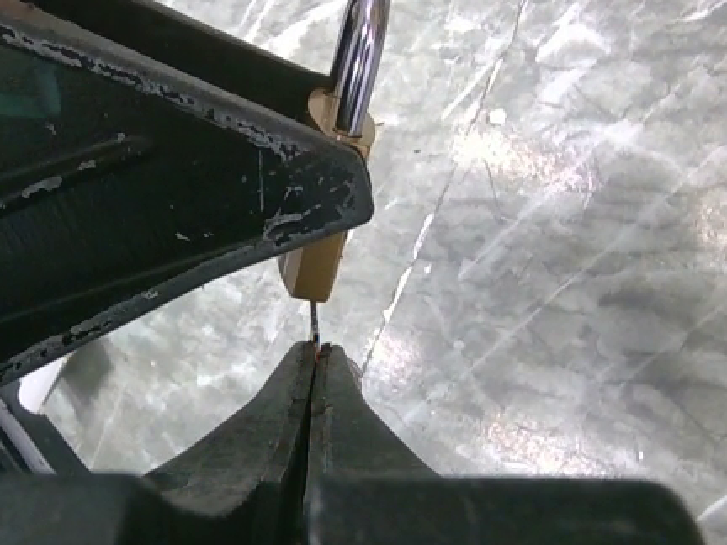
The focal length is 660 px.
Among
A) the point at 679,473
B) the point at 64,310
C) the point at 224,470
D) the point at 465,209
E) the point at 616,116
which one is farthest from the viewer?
the point at 465,209

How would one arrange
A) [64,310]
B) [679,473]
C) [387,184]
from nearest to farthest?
1. [64,310]
2. [679,473]
3. [387,184]

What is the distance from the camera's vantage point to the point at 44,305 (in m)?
0.103

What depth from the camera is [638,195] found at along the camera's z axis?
0.210 m

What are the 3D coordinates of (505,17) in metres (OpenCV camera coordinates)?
(0.052, -0.094, 0.246)

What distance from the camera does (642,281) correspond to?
207mm

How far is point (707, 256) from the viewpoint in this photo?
0.644 ft

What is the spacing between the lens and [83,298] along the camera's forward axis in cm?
10.3

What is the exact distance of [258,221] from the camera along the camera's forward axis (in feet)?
0.344

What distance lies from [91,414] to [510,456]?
10.16 inches

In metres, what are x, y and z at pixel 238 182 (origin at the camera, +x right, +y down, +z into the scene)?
(-0.019, -0.014, 0.101)

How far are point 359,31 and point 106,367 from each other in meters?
0.318

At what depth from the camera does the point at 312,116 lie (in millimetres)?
121

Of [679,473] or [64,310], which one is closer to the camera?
[64,310]

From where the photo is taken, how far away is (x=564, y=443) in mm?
215

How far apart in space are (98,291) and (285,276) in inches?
1.33

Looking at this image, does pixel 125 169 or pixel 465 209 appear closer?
pixel 125 169

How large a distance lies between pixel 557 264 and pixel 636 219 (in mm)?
28

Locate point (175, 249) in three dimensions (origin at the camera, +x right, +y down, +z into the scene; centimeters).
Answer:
(-3.0, -0.4, 10.4)

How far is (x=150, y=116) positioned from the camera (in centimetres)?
9.4

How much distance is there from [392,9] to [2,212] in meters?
0.221

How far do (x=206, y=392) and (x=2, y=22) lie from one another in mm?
258
